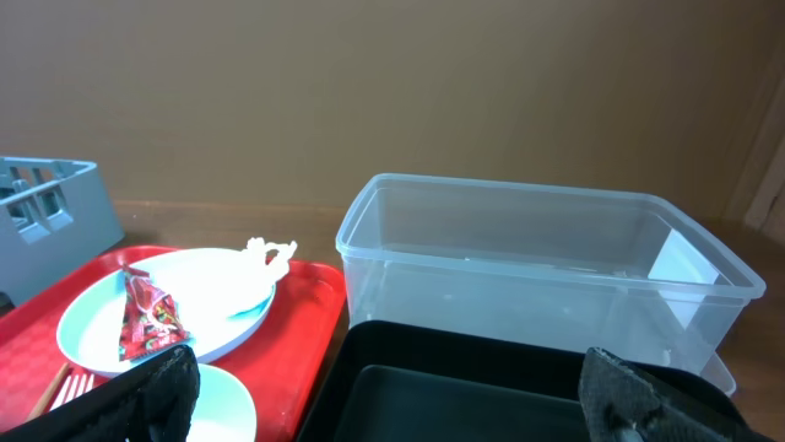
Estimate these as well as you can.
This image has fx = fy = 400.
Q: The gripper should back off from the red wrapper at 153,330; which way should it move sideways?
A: right
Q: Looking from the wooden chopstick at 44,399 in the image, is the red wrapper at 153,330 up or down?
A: up
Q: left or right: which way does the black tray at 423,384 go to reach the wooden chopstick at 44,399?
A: left
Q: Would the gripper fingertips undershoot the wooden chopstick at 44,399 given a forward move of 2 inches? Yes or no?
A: yes
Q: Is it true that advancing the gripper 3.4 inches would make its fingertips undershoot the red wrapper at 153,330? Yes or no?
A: yes
